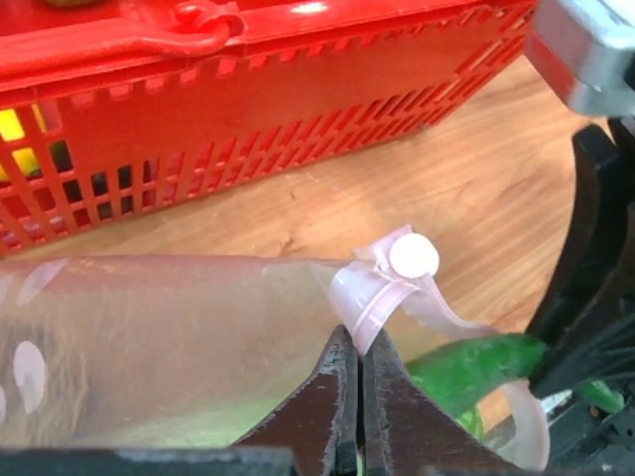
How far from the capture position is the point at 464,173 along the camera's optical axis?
1.784ft

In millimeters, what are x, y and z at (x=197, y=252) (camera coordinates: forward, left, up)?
(447, 87, -11)

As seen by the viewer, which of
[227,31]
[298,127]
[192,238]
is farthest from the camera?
[192,238]

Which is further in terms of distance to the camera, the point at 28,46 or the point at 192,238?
the point at 192,238

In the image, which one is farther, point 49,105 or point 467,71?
point 467,71

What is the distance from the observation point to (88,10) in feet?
1.602

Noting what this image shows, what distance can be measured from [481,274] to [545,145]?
0.553ft

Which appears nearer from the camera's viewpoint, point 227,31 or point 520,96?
point 227,31

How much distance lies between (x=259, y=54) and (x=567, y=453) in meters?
0.401

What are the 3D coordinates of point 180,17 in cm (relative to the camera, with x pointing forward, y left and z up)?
(22.7, 4.9, 8.0)

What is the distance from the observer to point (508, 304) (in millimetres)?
507

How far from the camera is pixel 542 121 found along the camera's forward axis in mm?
596

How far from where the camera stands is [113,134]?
0.979 ft

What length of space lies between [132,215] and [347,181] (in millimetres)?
173

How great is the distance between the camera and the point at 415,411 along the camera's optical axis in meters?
0.092

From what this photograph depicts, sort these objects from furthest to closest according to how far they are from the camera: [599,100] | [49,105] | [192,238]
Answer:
[192,238]
[49,105]
[599,100]

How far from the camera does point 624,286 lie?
206 mm

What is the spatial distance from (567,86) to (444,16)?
5.68 inches

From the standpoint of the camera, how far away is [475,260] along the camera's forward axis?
1.683 feet

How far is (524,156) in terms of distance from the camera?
0.573 m

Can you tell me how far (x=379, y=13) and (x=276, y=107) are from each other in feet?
0.308

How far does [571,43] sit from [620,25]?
0.014m

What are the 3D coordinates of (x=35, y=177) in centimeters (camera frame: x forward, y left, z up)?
(32.7, 14.6, 3.1)
